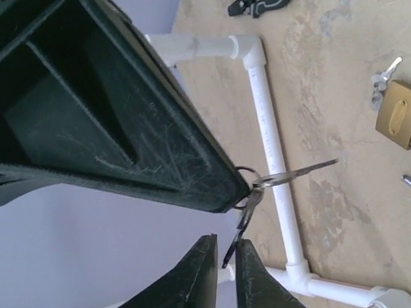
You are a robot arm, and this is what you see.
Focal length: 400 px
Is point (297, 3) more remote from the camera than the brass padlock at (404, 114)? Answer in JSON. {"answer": true}
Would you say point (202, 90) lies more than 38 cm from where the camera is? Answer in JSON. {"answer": true}
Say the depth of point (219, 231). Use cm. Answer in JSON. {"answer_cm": 80}
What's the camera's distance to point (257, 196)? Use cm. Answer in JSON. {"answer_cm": 13}
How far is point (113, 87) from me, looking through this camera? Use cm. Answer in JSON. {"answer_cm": 13}
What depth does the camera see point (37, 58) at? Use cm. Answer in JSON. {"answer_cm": 13}
